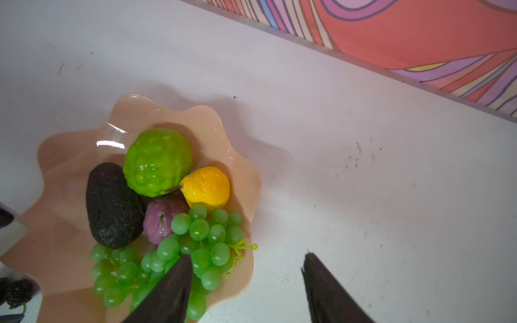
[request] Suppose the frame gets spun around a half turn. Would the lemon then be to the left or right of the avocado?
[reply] left
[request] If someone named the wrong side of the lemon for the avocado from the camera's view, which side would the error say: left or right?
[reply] right
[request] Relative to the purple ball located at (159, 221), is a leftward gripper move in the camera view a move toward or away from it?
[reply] toward
